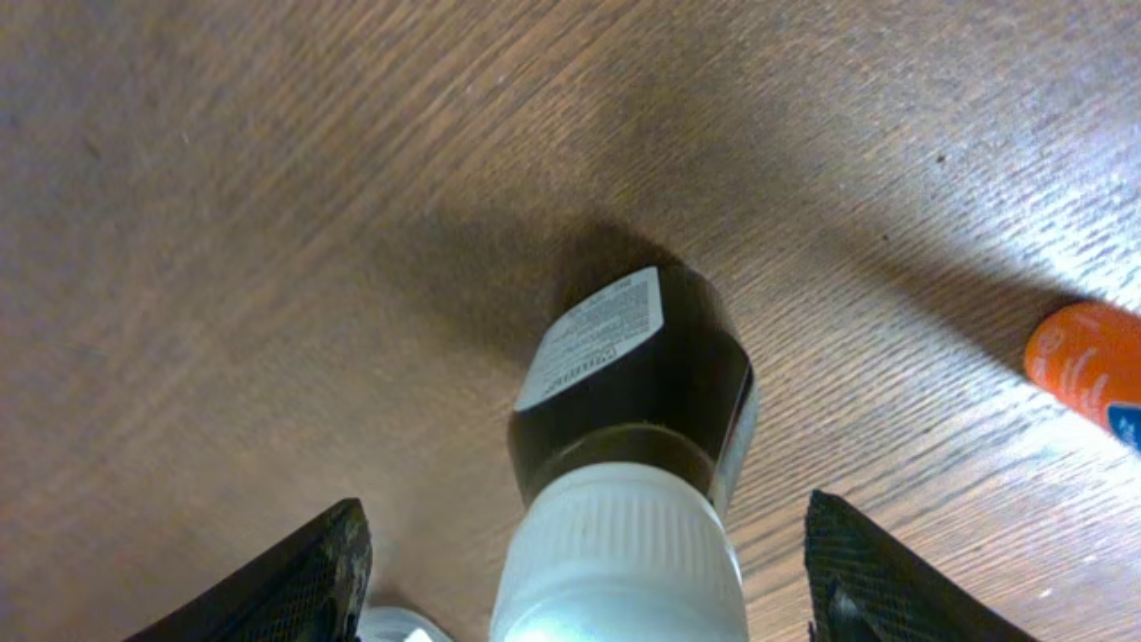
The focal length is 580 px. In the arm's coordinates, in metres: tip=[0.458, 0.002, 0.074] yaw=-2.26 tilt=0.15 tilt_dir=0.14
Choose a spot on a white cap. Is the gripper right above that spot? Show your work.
White cap: pixel (619, 571)
Spot straight below the gripper: (598, 349)
Gap right in the picture ≈ 0.009 m
Gap up in the picture ≈ 0.018 m, after correcting for the viewing angle (in raw pixels, the point is below the landing spot)
Picture right, in the arm's axes = (cos(yaw), sin(yaw)) = (cos(-2.26), sin(-2.26)) = (-0.636, -0.772)
Picture up, in the arm's axes = (-sin(yaw), cos(yaw)) = (0.772, -0.636)
Move = gap right × picture right + gap up × picture up = 0.009 × (-0.636, -0.772) + 0.018 × (0.772, -0.636) = (0.008, -0.018) m
Goal = tip + move = (0.458, 0.002) + (0.008, -0.018) = (0.466, -0.016) m
Distance to move = √(0.008² + (-0.018)²) = 0.01970 m
Lined up (within 0.02 m)? 0.01970 < 0.02, so yes
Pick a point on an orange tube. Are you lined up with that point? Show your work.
Orange tube: pixel (1083, 348)
Spot straight below the gripper: (598, 349)
Gap right in the picture ≈ 0.119 m
Gap up in the picture ≈ 0.013 m
Picture right, in the arm's axes = (cos(yaw), sin(yaw)) = (cos(-2.26), sin(-2.26)) = (-0.636, -0.772)
Picture up, in the arm's axes = (-sin(yaw), cos(yaw)) = (0.772, -0.636)
Move = gap right × picture right + gap up × picture up = 0.119 × (-0.636, -0.772) + 0.013 × (0.772, -0.636) = (-0.066, -0.100) m
Goal = tip + move = (0.458, 0.002) + (-0.066, -0.100) = (0.392, -0.098) m
Distance to move = √((-0.066)² + (-0.100)²) = 0.120 m
Lined up (within 0.02 m)? 0.120 ≥ 0.02, so no
